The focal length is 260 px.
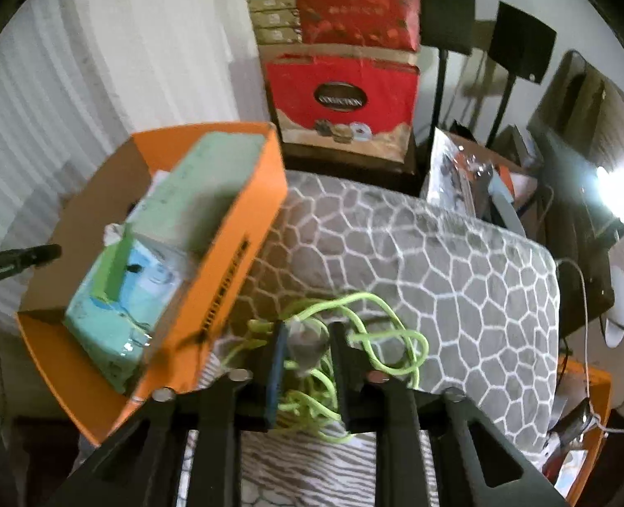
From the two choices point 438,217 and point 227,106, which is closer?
point 438,217

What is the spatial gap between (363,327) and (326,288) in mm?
52

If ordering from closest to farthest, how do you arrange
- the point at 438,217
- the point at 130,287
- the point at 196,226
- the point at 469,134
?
the point at 196,226 < the point at 130,287 < the point at 438,217 < the point at 469,134

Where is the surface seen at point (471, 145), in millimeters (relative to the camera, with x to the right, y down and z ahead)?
(426, -291, 540)

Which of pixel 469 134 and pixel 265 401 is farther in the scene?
pixel 469 134

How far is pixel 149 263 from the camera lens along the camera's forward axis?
233 millimetres

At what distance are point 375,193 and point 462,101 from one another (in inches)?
33.45

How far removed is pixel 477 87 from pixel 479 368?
97.8 centimetres

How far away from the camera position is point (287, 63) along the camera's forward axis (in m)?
0.440

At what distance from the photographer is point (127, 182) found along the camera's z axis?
28.9 centimetres

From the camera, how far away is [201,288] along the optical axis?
149 mm

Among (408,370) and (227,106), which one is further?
(227,106)

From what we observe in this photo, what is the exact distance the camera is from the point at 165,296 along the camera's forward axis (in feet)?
0.715

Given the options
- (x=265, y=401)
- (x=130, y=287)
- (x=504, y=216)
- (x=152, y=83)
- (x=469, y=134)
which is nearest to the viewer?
(x=265, y=401)

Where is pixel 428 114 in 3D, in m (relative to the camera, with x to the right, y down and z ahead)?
(0.465, -0.556, 0.827)

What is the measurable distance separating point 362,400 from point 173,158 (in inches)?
13.50

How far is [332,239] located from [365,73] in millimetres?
393

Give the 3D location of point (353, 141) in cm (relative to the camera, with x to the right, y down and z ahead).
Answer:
(10.2, -27.7, 58.3)

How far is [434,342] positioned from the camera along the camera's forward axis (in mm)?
197

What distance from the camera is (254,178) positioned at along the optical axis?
18.7 centimetres

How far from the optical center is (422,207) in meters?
0.271

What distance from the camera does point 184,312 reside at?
0.136 meters

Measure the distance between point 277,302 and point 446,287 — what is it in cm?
16.4
